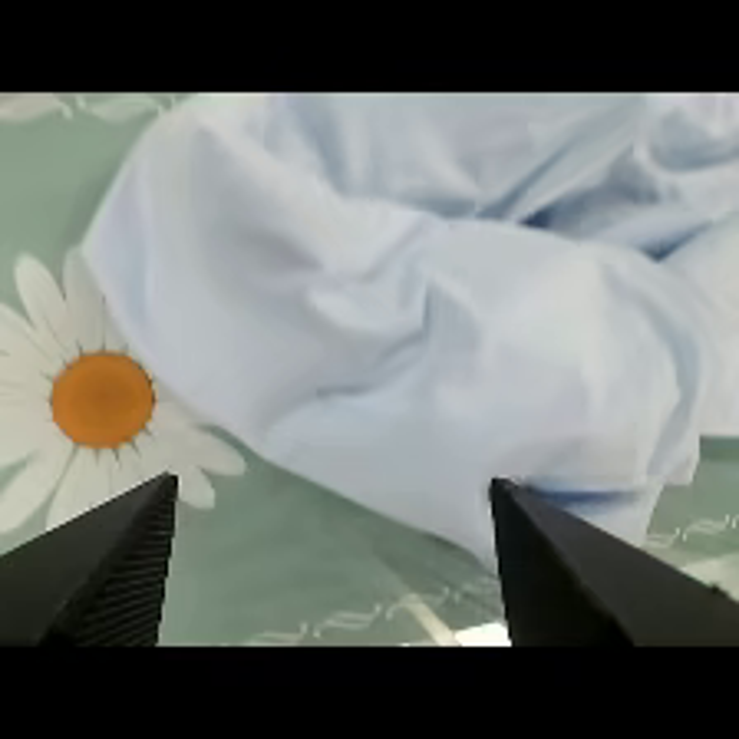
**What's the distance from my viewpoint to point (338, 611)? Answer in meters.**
Approx. 0.341 m

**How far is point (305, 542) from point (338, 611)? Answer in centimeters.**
Approx. 3.5 cm

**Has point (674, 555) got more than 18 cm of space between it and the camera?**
Yes

